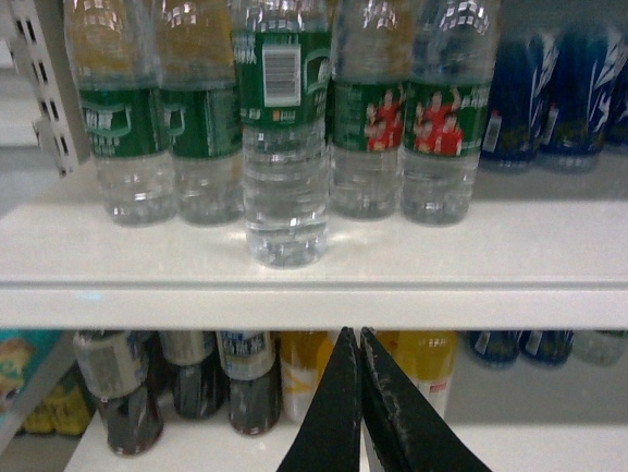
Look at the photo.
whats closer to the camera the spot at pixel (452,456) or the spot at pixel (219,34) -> The spot at pixel (452,456).
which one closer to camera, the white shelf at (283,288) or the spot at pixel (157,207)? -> The white shelf at (283,288).
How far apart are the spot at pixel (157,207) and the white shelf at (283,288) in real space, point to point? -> 148 millimeters.
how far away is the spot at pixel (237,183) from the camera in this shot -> 366 millimeters.
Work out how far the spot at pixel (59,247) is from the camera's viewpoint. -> 340 millimeters.
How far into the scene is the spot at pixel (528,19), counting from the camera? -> 425 millimeters.
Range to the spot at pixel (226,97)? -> 328 millimeters.
